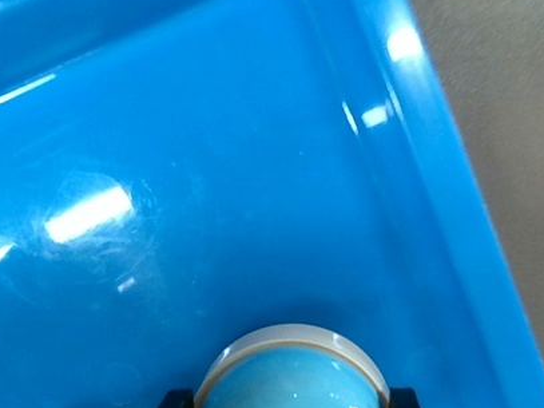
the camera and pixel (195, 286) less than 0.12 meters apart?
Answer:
no
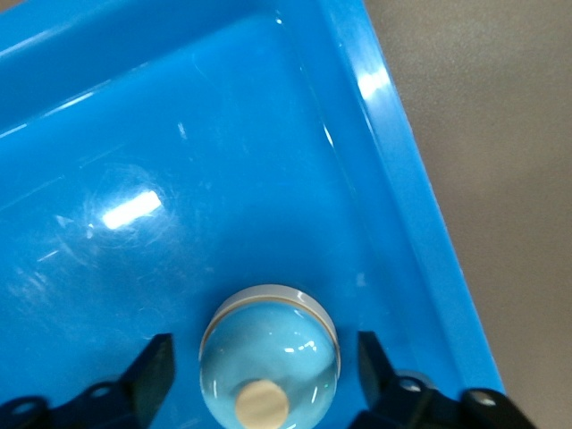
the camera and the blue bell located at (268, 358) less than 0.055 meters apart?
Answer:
no
